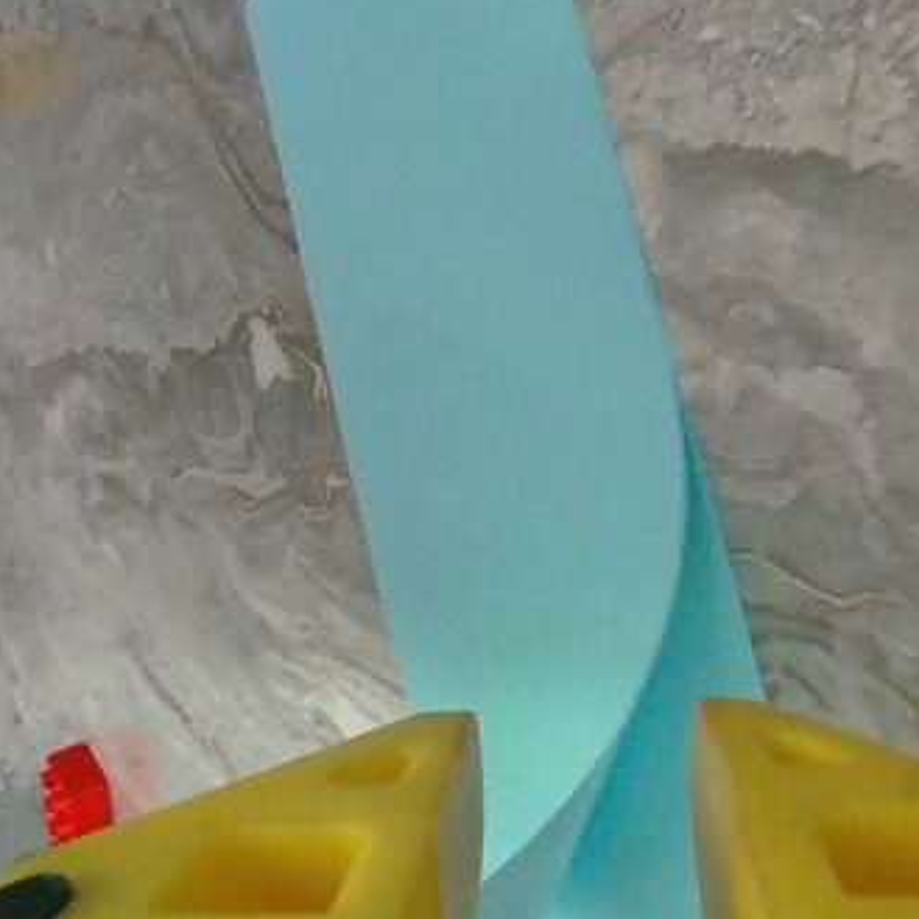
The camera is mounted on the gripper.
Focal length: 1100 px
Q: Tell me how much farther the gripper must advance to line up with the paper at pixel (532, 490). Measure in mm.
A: 90
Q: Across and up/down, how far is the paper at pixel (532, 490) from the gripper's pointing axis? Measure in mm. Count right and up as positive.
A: -8, -31
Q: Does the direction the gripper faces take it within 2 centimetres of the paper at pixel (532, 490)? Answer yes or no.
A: No
